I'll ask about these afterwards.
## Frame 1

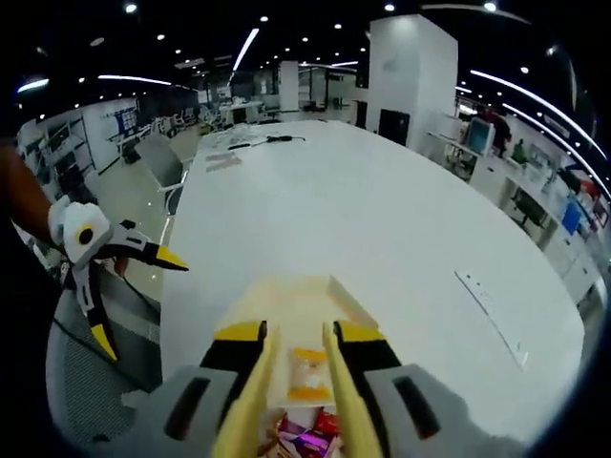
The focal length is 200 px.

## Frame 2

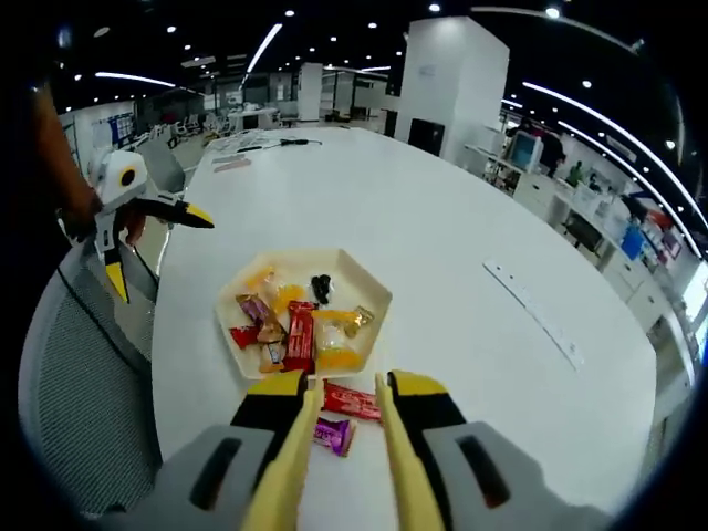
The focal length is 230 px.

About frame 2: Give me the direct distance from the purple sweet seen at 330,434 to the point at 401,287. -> About 23.6 cm.
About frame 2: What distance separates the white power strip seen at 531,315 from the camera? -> Roughly 31.8 cm from the viewpoint.
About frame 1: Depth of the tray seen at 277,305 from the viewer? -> It's about 29.9 cm away.
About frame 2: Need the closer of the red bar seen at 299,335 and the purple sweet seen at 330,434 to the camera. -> The purple sweet, it seems.
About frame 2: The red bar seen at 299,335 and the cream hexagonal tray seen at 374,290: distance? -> Somewhere around 11.5 cm.
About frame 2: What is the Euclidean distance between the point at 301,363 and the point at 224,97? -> Around 689.7 cm.
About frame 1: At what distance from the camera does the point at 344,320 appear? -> Depth: 27.9 cm.
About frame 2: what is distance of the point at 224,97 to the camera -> The point at 224,97 sits about 416.3 cm away.
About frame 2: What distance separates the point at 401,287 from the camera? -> It's 34.7 cm away.
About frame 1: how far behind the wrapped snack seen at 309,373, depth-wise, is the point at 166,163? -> 95.5 cm farther.
